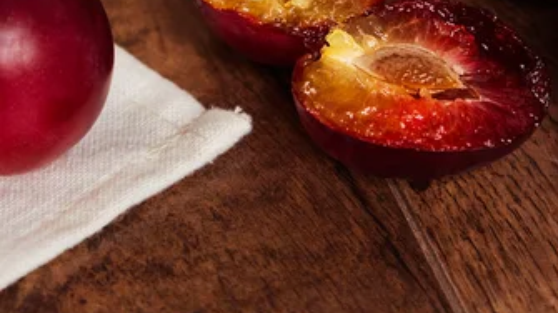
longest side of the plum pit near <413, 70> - 22mm.
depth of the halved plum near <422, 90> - 424mm.
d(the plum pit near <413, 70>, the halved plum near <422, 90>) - 7mm.
